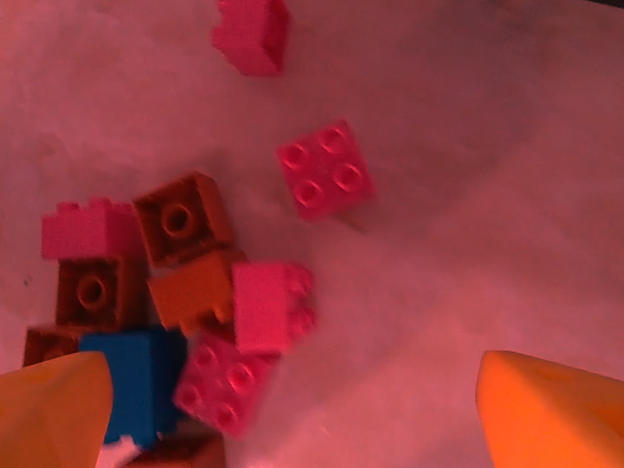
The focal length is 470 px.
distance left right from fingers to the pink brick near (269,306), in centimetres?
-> left 0.8cm
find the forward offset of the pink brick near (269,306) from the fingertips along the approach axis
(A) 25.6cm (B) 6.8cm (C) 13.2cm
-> (B)
